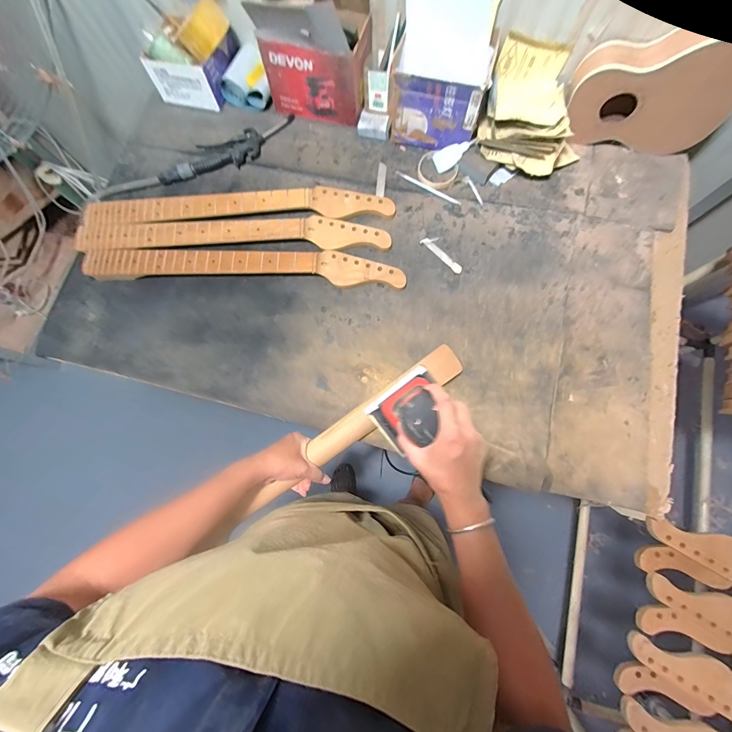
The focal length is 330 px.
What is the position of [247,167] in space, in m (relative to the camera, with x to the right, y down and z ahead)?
(-0.263, -0.441, 0.732)

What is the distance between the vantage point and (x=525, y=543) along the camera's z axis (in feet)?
4.368

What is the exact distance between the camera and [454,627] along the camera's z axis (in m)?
0.225

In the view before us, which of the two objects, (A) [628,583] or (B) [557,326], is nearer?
(B) [557,326]

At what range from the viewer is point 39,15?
0.762 m

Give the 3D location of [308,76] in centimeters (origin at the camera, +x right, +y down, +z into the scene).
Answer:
(-11.6, -58.5, 66.6)

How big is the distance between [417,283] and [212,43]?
2.192ft

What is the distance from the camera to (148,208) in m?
0.692

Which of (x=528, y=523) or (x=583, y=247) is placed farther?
(x=528, y=523)

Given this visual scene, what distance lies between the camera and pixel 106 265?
0.666 m

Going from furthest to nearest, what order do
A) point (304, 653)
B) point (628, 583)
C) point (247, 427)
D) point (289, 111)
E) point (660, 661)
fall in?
point (247, 427) → point (628, 583) → point (289, 111) → point (660, 661) → point (304, 653)

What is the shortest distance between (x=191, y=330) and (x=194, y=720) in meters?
0.623

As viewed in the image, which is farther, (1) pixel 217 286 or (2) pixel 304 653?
(1) pixel 217 286

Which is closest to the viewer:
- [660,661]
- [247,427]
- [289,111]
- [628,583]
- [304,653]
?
[304,653]

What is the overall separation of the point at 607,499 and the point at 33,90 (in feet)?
5.042

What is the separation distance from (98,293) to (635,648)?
1.198 m

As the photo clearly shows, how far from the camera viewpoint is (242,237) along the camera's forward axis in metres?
0.671

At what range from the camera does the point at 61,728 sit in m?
0.143

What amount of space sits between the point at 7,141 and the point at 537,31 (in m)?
1.251

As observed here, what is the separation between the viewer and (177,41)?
72.0 centimetres

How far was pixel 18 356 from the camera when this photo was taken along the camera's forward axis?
1.286m

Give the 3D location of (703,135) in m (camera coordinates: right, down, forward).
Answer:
(0.636, -0.435, 0.621)

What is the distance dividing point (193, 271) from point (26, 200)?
1323 millimetres
